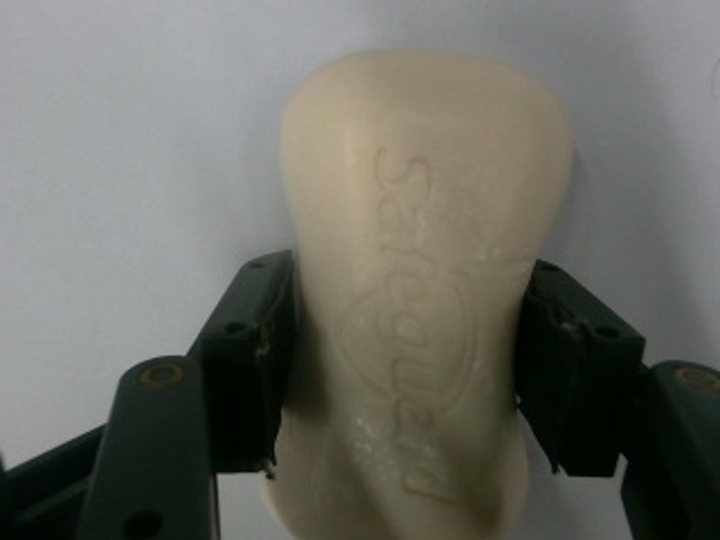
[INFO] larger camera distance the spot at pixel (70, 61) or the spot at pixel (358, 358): the spot at pixel (70, 61)
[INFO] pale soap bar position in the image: (421, 304)
